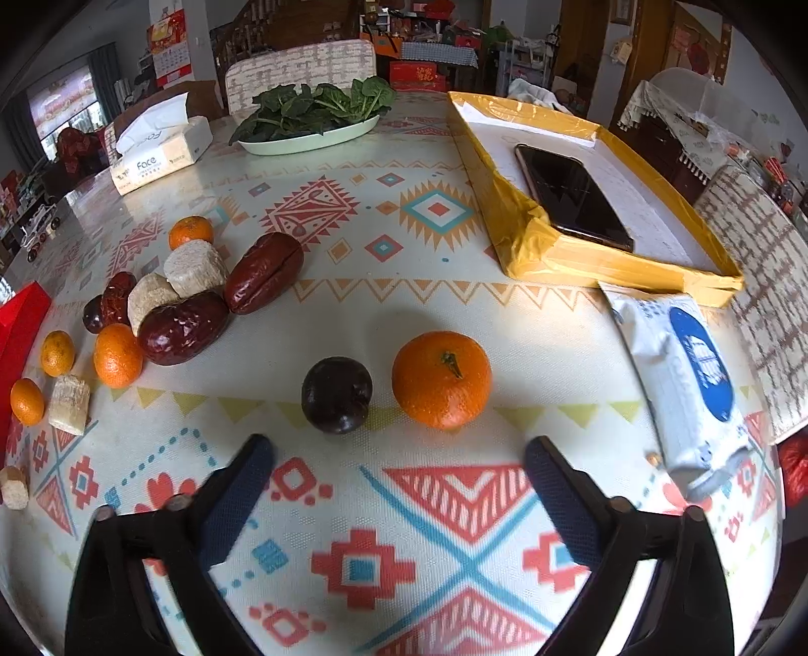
With y measured upward from the image's bottom edge, which of the phone or the dark plum comes first when sorting by y ascending?
=> the dark plum
Moving straight from the camera at a steady speed, which of the dark plum or the phone would be reached sooner?
=> the dark plum
Sorting the phone and the dark plum by pixel x in ascending order, which comes first, the dark plum or the phone?
=> the dark plum
Sharing only one half of the picture, left or right, which half would mostly leave out the phone?
=> left
A helper must lay a rope straight from the camera to one object. Which requires the shortest rope, the phone or the dark plum?
=> the dark plum
In top-left-origin pixel coordinates, is the y of the phone minus the y of the dark plum positive or negative?
=> negative
